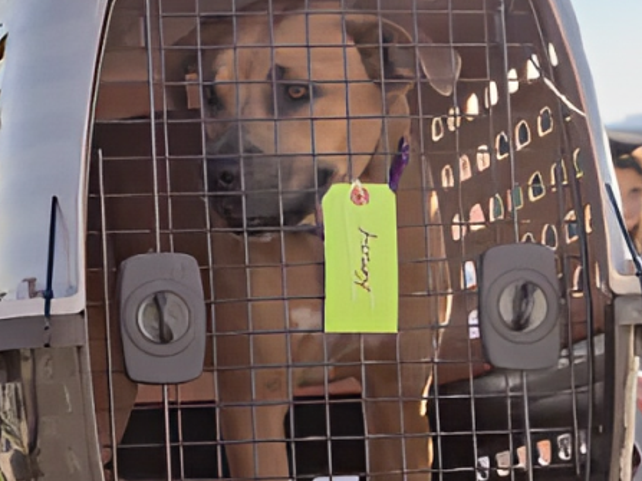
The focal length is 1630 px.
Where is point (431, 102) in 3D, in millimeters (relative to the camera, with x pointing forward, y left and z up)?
(3068, -209, 260)

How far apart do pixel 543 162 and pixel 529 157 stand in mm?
71

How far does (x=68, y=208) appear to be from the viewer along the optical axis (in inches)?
79.8

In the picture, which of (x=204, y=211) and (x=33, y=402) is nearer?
(x=33, y=402)

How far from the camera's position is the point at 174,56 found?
2.73 m

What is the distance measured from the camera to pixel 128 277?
214 cm

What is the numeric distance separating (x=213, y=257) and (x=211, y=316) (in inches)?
4.2

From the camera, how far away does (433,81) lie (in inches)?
102

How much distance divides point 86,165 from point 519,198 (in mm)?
862

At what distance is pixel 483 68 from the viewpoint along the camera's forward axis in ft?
8.98

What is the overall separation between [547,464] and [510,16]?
71cm

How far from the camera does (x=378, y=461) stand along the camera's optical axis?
2.78 m

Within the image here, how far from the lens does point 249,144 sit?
8.26 ft

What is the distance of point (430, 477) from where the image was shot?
277 cm

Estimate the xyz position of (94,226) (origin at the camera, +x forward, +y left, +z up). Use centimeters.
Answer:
(258, 36, 2)

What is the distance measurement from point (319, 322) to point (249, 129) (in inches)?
13.7

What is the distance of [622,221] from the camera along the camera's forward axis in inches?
88.2

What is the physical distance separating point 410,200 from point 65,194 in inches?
38.4

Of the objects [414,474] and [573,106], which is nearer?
[573,106]

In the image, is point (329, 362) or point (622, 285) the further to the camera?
point (329, 362)

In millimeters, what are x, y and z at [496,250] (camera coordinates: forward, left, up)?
(2255, -243, -14)
